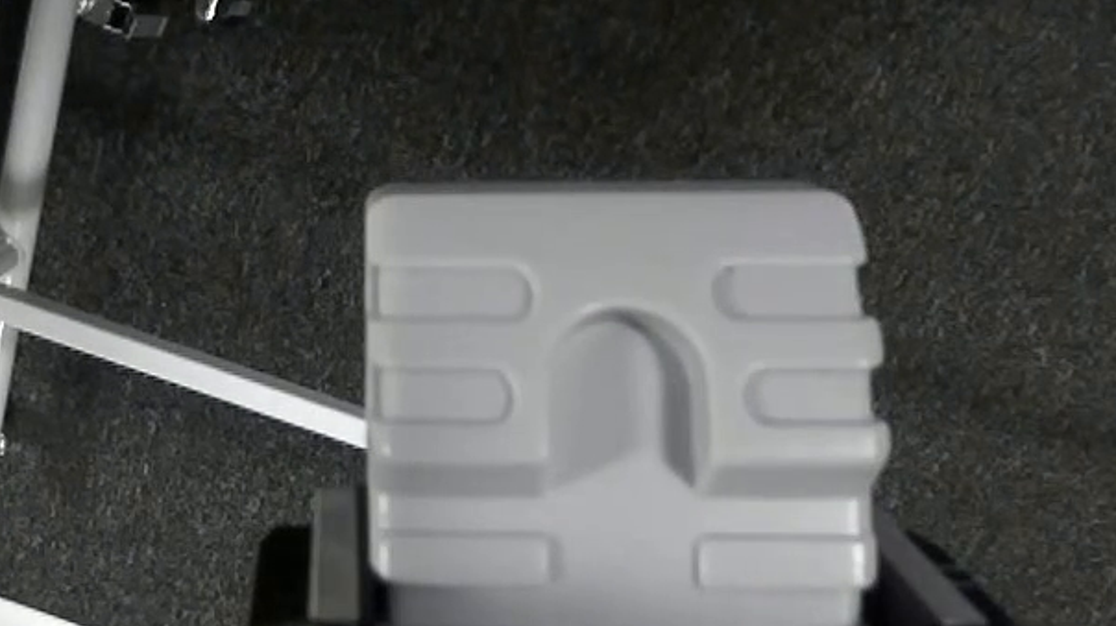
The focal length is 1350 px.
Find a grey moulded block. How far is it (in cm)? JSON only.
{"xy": [623, 337], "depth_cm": 14.9}
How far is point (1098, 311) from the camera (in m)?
1.192
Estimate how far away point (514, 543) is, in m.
0.146
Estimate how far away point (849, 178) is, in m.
1.196
